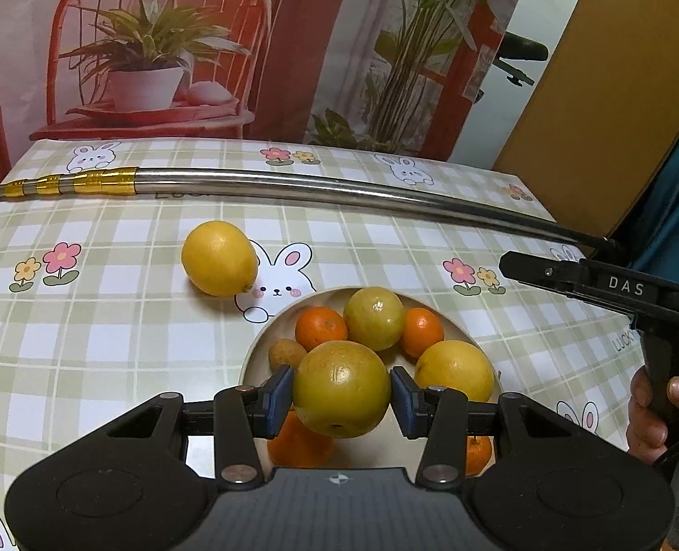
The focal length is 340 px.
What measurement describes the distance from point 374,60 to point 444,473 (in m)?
0.685

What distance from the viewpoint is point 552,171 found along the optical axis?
0.586 metres

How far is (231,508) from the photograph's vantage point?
0.048 meters

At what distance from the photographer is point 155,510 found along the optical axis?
4.3 cm

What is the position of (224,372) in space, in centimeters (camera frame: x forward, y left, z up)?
(21.4, 7.7, -6.4)

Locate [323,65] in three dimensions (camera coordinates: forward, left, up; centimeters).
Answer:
(55.0, 3.0, 38.9)

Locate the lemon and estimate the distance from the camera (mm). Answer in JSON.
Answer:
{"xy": [219, 258], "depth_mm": 225}

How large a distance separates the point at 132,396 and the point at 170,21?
0.542 m

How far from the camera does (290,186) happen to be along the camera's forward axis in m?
0.344

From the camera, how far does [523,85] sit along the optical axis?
82.4cm

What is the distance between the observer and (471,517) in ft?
0.150

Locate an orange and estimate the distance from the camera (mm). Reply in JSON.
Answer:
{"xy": [321, 328], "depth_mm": 217}

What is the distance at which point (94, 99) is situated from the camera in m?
0.421

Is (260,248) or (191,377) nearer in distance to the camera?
(191,377)

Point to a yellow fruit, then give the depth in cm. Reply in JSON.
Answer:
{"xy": [454, 371], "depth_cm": 19.7}

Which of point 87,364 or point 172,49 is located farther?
point 172,49

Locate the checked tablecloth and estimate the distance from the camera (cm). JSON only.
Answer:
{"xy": [95, 348], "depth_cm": 19.2}

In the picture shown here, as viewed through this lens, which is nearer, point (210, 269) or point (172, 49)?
point (210, 269)

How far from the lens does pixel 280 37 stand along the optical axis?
482 millimetres

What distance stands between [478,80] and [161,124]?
67.6 cm

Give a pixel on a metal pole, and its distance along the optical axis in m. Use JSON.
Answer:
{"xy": [347, 191], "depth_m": 0.365}

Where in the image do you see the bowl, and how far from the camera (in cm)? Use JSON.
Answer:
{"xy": [255, 348], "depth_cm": 20.4}

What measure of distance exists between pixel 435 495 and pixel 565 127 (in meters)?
0.729
